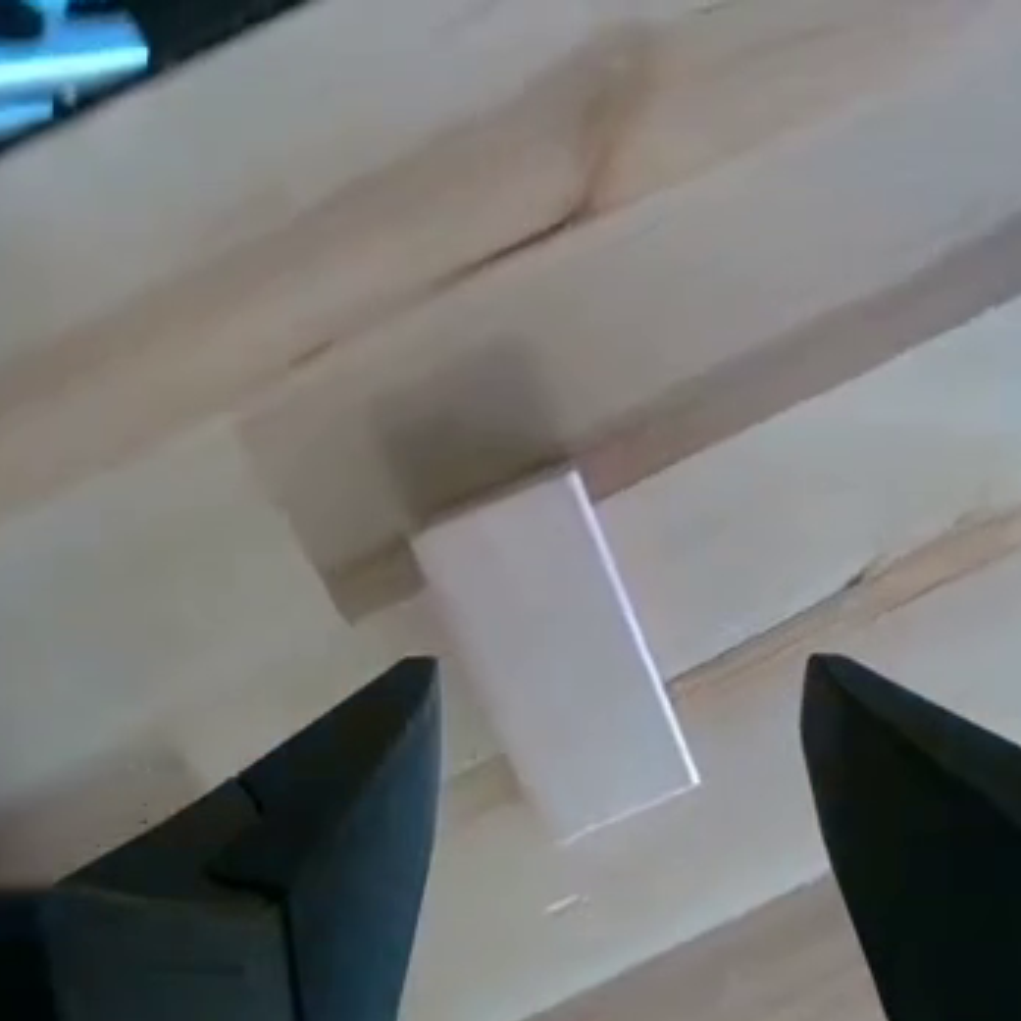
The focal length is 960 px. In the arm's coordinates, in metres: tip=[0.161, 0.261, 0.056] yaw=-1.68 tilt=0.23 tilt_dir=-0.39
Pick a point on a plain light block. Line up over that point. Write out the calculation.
Plain light block: at (554, 684)
Spot straight below the gripper: (587, 596)
Offset right in the picture ~ -0.005 m
Offset up in the picture ~ -0.015 m
Picture right, in the arm's axes = (cos(yaw), sin(yaw)) = (cos(-1.68), sin(-1.68)) = (-0.109, -0.994)
Picture up, in the arm's axes = (-sin(yaw), cos(yaw)) = (0.994, -0.109)
Move = offset right * picture right + offset up * picture up = -0.005 * (-0.109, -0.994) + (-0.015) * (0.994, -0.109) = (-0.014, 0.007) m
New position = tip + move = (0.161, 0.261) + (-0.014, 0.007) = (0.147, 0.268) m
Distance to move = sqrt((-0.014)**2 + 0.007**2) = 0.016 m
Lined up to begin with (within 0.02 m)? 0.016 < 0.02, so yes
